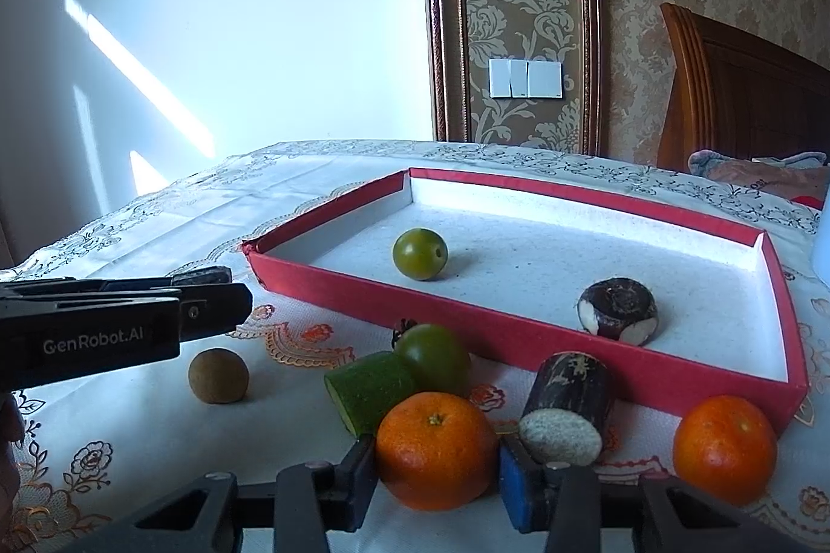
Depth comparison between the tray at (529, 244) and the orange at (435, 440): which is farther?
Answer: tray
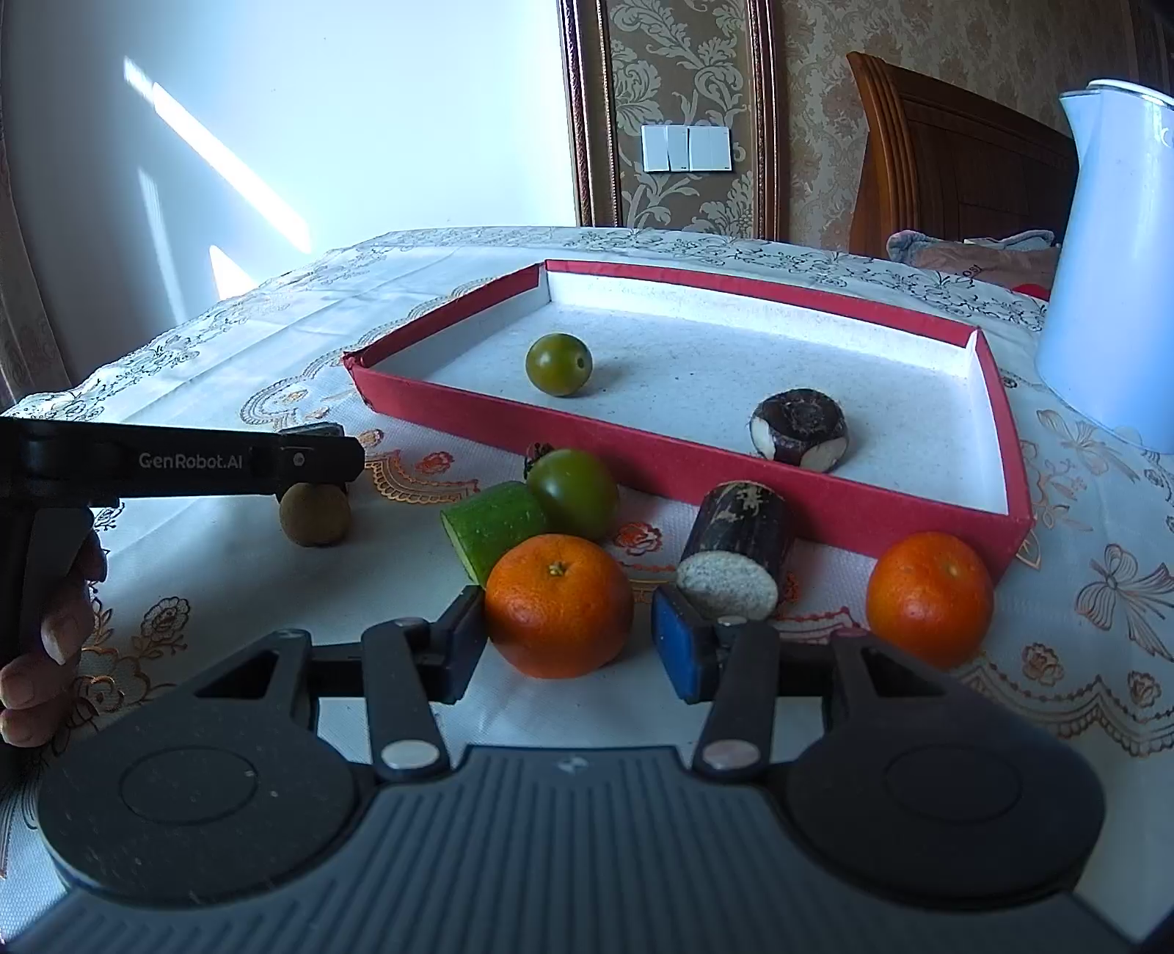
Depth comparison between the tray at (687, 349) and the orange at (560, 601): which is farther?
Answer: tray
